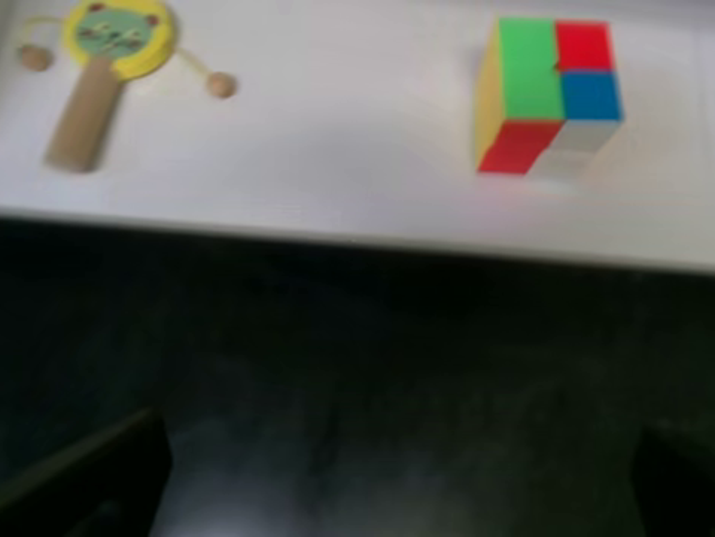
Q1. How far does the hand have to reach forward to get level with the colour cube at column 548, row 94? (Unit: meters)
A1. Approximately 0.137 m.

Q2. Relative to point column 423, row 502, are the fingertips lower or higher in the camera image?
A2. In the camera image, the fingertips appear higher than point column 423, row 502.

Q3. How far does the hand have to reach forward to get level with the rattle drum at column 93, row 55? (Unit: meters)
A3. Approximately 0.176 m.

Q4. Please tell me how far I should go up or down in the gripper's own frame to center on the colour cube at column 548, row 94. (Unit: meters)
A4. You'd move 0.044 m up.

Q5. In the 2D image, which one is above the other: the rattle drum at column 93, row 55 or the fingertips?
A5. The rattle drum at column 93, row 55 appears above the fingertips in the 2D image.

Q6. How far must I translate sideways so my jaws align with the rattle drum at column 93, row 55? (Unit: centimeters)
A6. From here, 15.0 cm to the left.

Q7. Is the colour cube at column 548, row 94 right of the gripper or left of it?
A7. For the colour cube at column 548, row 94, it's right.

